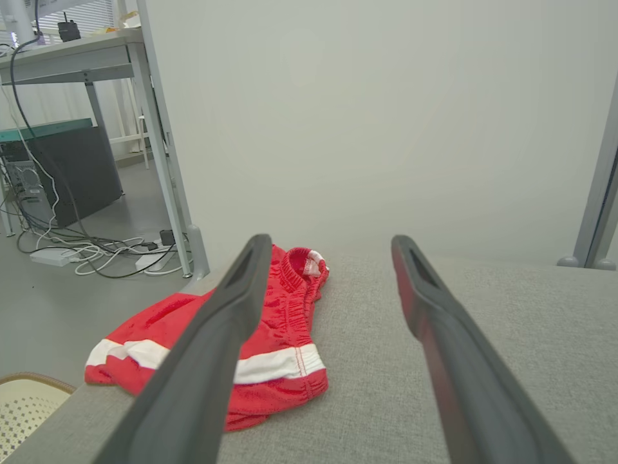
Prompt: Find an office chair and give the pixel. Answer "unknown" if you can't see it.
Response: unknown

